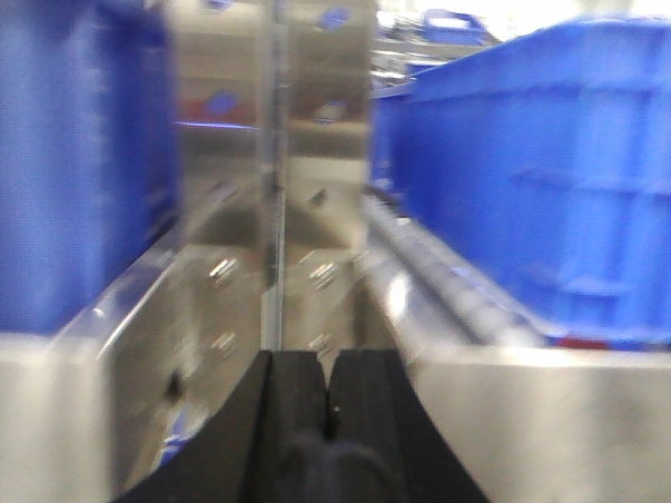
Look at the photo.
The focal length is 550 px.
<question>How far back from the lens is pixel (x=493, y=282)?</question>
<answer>~14.7 inches</answer>
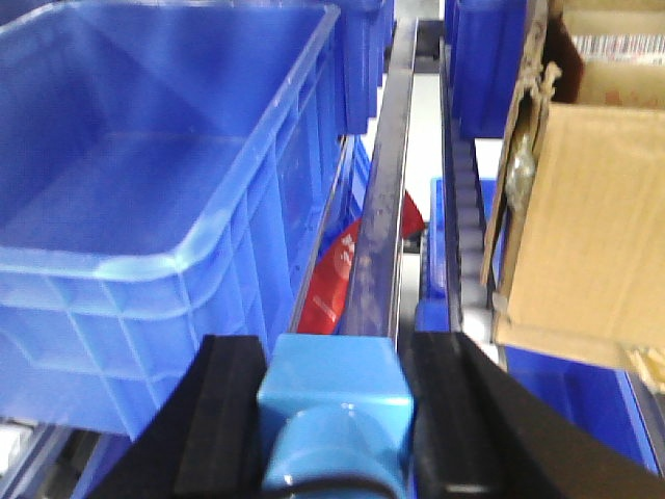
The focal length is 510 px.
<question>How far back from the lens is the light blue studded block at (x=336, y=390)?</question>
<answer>~3.7 inches</answer>
